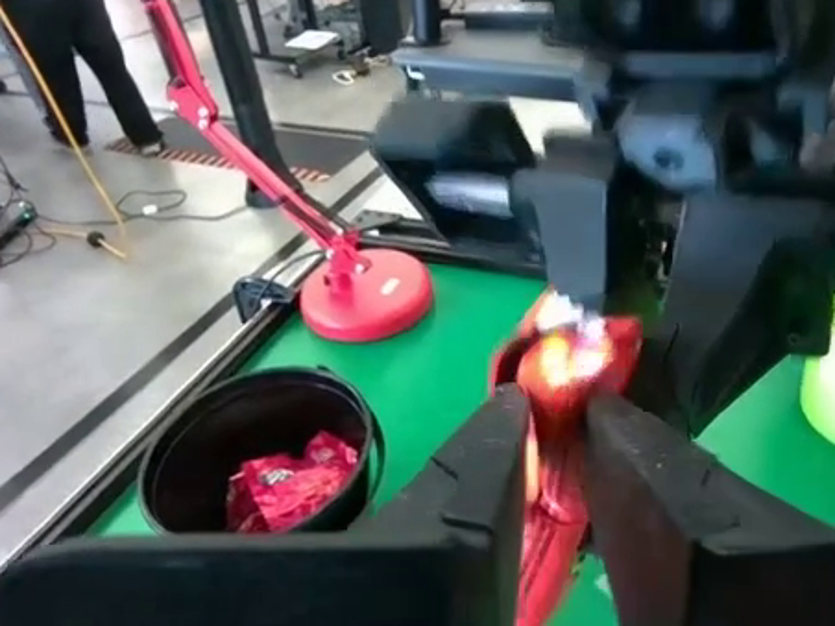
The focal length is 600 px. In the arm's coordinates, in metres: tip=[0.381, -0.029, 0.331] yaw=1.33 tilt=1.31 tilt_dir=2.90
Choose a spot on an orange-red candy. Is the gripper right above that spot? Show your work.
Orange-red candy: pixel (555, 453)
Spot straight below the gripper: (553, 442)
Error right in the image ≈ 0.001 m
Error up in the image ≈ -0.003 m
Image right, in the arm's axes = (cos(yaw), sin(yaw)) = (cos(1.33), sin(1.33)) = (0.238, 0.971)
Image up, in the arm's axes = (-sin(yaw), cos(yaw)) = (-0.971, 0.238)
Move = error right * image right + error up * image up = 0.001 * (0.238, 0.971) + (-0.003) * (-0.971, 0.238) = (0.003, 0.000) m
Goal = tip + move = (0.381, -0.029) + (0.003, 0.000) = (0.384, -0.029) m
Distance to move = sqrt(0.003^2 + 0.000^2) = 0.003 m
Lined up (within 0.02 m)? 0.003 < 0.02, so yes
